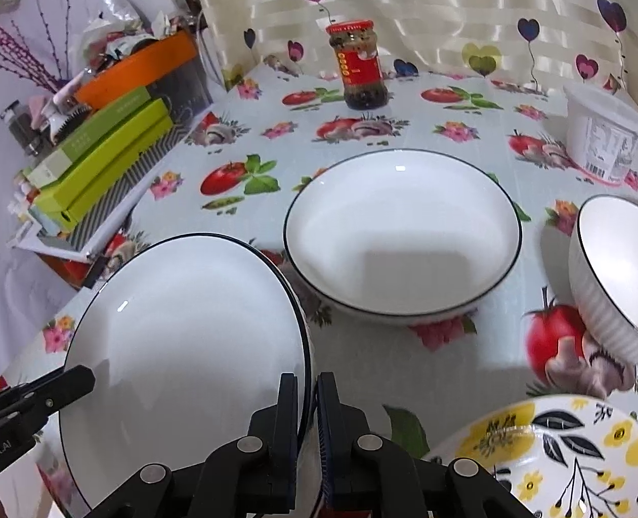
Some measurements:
Prompt: which of the spot at pixel <514, 131> and the spot at pixel <92, 402> does the camera see from farther away
Response: spot at pixel <514, 131>

Prompt: Find the distance between the spot at pixel <497, 455> and the camera. In m, please. Just the number.
Response: 0.106

Prompt: What's the distance from my viewpoint to the spot at pixel <410, 45> (m)? Just the number.
Response: 0.444

Prompt: What's the camera depth reading for the spot at pixel <63, 233> (m)? Just the number.
Response: 0.435

